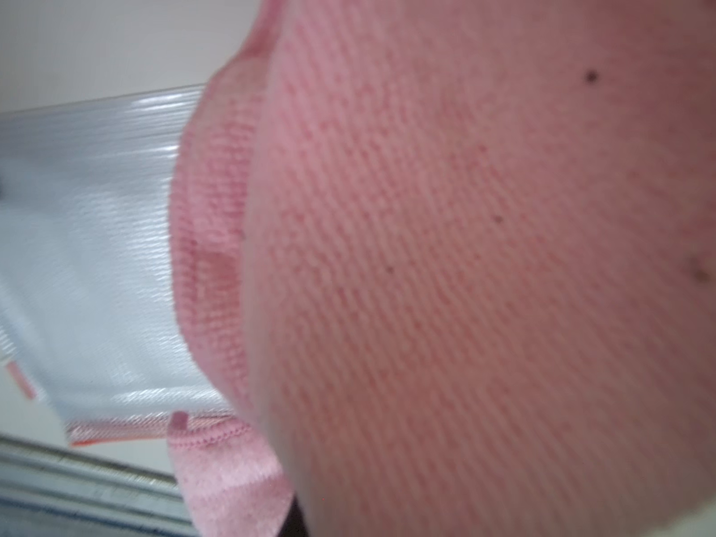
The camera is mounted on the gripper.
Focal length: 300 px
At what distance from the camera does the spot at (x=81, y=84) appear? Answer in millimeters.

approximately 102mm

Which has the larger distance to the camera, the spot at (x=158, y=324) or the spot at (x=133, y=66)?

the spot at (x=158, y=324)

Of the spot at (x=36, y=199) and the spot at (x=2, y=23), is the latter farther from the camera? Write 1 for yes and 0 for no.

0

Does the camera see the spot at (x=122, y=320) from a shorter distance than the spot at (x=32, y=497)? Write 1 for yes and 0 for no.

1

